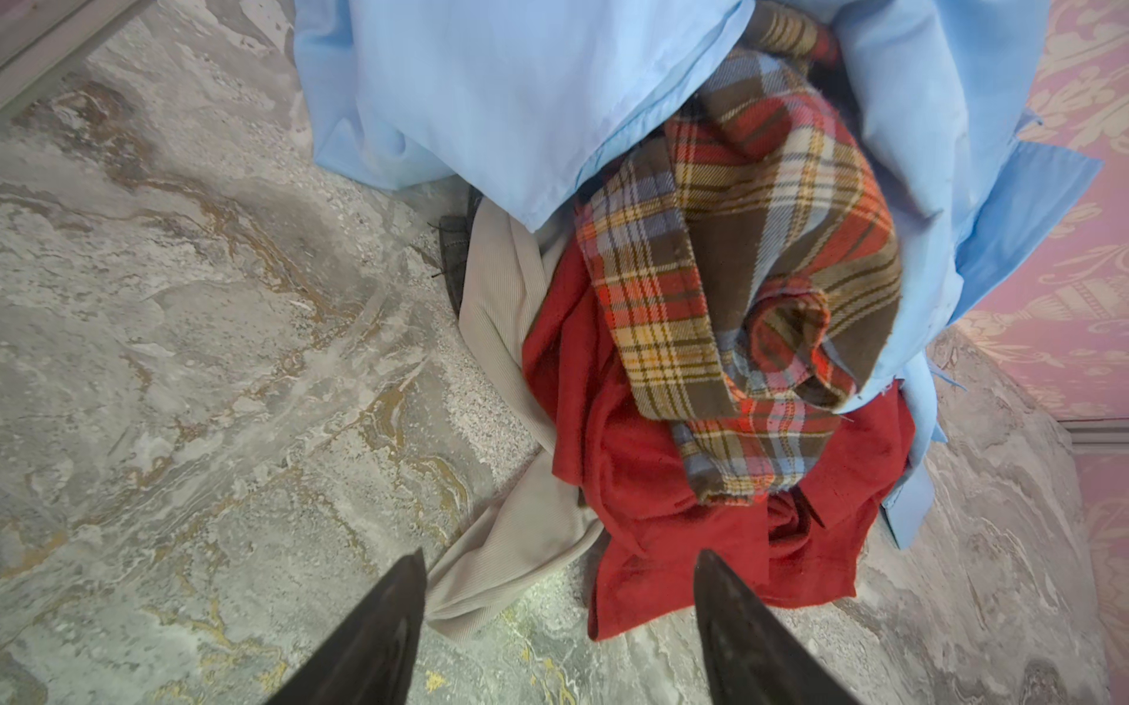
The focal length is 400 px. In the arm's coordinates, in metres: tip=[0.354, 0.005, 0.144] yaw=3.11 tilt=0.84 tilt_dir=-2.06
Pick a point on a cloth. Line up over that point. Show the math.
Cloth: pixel (735, 233)
Spot straight below the gripper: (445, 512)
Offset right in the image ≈ 0.063 m
Offset up in the image ≈ 0.094 m
Image right, in the arm's axes = (cos(yaw), sin(yaw)) = (cos(3.11), sin(3.11)) = (-1.000, 0.032)
Image up, in the arm's axes = (-sin(yaw), cos(yaw)) = (-0.032, -1.000)
Move = offset right · image right + offset up · image up = 0.063 · (-1.000, 0.032) + 0.094 · (-0.032, -1.000) = (-0.066, -0.092) m
Goal = tip + move = (0.354, 0.005) + (-0.066, -0.092) = (0.288, -0.087) m
Length of the move = √((-0.066)² + (-0.092)²) = 0.113 m
Lined up before the move (within 0.02 m)? 0.113 ≥ 0.02, so no
